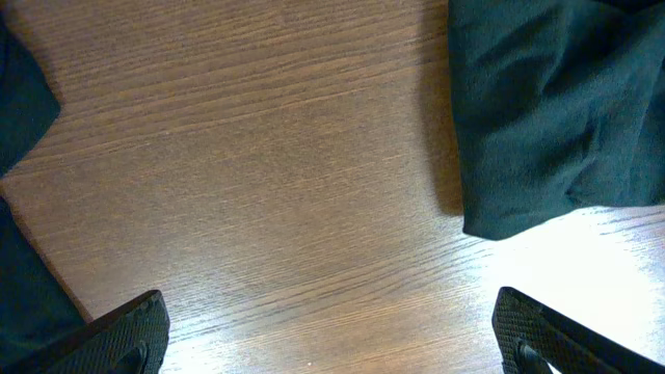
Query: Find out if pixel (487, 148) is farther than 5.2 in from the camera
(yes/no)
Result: yes
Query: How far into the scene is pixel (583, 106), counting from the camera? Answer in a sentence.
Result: The camera sees pixel (583, 106) at a depth of 8.6 in.
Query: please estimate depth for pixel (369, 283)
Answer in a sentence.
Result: In camera coordinates, pixel (369, 283) has a depth of 11.1 in.
